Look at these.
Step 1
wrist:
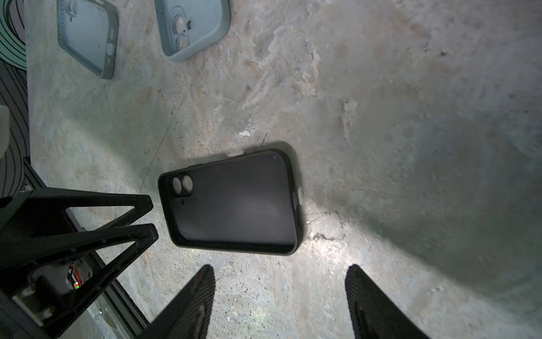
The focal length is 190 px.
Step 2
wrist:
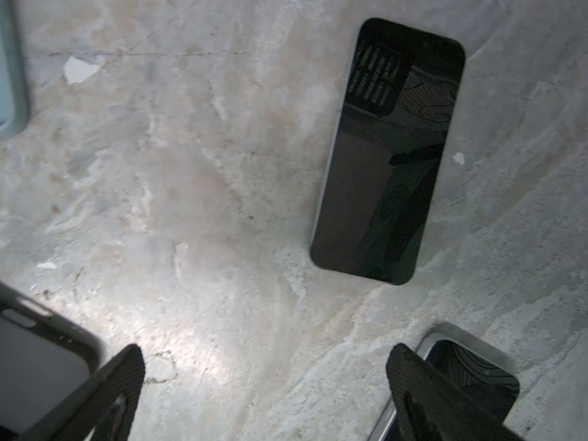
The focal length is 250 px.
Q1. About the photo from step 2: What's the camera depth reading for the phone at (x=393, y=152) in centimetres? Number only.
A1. 15.5

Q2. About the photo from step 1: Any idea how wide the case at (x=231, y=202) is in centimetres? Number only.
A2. 7.7

